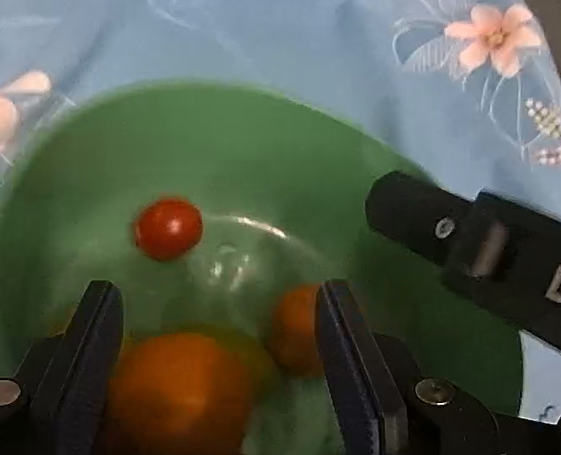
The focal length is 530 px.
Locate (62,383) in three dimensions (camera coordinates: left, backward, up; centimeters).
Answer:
(3.6, -8.2, -2.7)

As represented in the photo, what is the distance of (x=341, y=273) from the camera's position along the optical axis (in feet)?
0.915

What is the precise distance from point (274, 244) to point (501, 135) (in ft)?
1.090

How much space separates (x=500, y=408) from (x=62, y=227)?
0.616ft

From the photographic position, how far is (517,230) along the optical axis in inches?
3.57

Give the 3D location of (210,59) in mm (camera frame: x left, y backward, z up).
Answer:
(53, -383, 128)

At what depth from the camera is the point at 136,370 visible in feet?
0.527

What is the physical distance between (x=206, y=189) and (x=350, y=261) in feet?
0.276

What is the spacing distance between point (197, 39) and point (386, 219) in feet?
0.997

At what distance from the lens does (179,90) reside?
21.9 centimetres

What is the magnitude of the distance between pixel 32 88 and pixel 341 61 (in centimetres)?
31.0

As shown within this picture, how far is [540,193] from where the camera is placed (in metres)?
0.423

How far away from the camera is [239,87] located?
23.5 cm

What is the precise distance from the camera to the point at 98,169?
0.209 metres

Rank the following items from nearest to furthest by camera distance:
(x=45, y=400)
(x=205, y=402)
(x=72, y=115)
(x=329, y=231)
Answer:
(x=45, y=400) < (x=205, y=402) < (x=72, y=115) < (x=329, y=231)

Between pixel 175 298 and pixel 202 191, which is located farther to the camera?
pixel 202 191

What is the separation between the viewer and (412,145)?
1.392 ft

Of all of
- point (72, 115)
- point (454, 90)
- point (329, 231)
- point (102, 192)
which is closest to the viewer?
point (72, 115)

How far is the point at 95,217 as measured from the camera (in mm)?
223

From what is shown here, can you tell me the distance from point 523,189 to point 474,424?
0.399 m

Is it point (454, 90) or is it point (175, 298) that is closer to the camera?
point (175, 298)

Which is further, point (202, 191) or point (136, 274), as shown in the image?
point (202, 191)

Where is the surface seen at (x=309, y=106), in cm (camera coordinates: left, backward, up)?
(-1.4, -24.8, 5.8)
